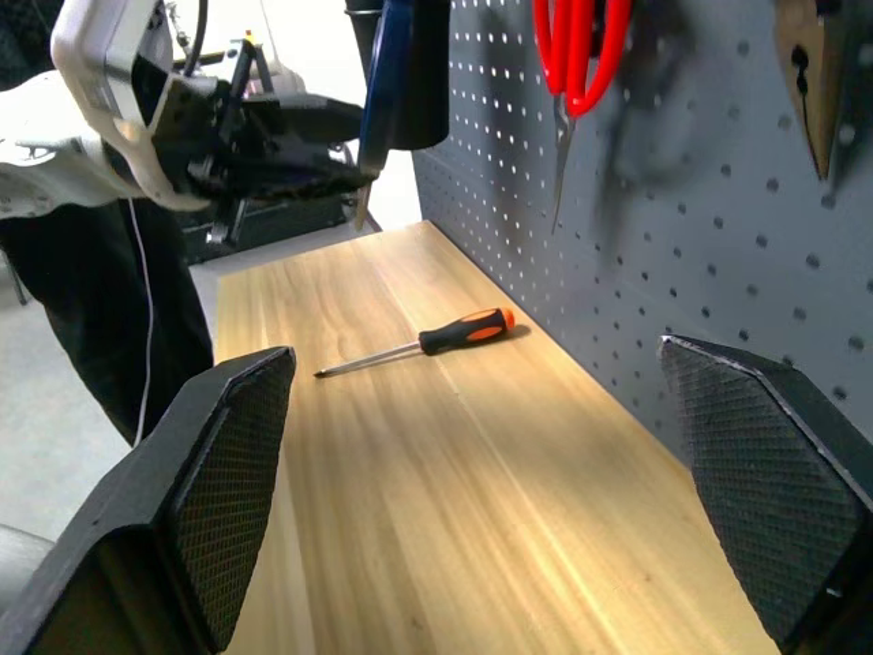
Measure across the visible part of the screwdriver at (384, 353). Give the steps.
True span ≈ 18.1 cm
Opposite edges: (314, 374), (513, 317)
Span in the image = √((513 - 314)² + (374 - 317)²) = 207 px
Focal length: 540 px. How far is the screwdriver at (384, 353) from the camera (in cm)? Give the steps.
Distance = focal length × true span / span in the image = 540 × 18.1 / 207 = 47.2 cm
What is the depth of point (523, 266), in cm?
48.4
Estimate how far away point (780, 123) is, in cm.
20.4
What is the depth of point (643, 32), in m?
0.25
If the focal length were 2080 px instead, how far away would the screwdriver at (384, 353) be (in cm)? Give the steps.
Distance = focal length × true span / span in the image = 2080 × 18.1 / 207 = 181.9 cm
